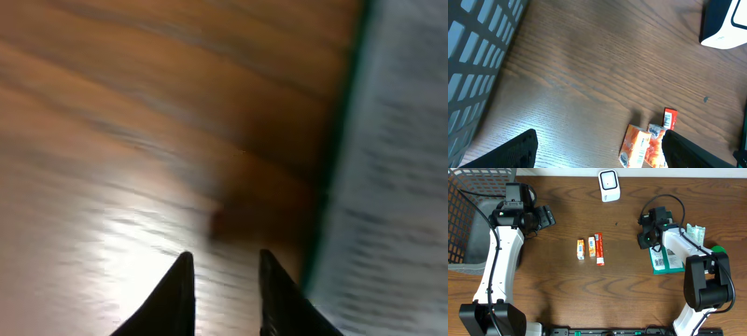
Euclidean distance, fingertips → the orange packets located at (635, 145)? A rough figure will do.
19 cm.
